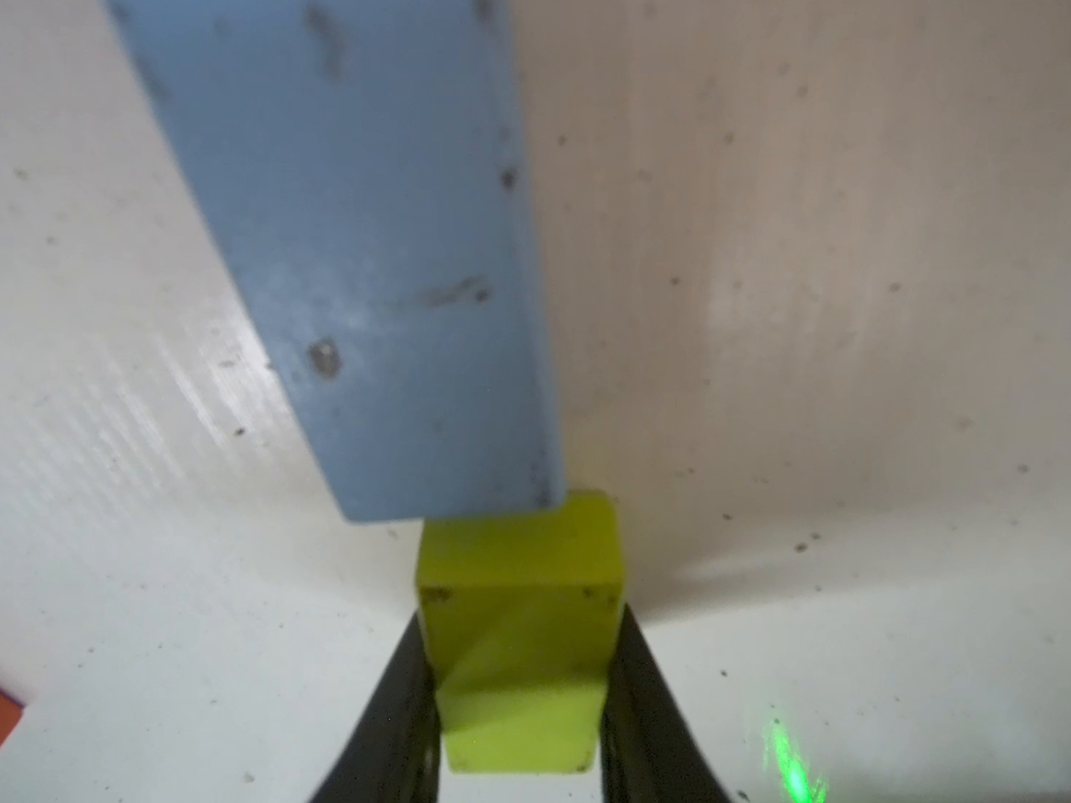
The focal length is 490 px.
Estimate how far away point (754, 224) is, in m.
0.059
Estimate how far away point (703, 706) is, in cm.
11.6
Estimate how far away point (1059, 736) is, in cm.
12.4
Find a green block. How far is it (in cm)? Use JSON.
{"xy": [522, 696], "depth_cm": 8.2}
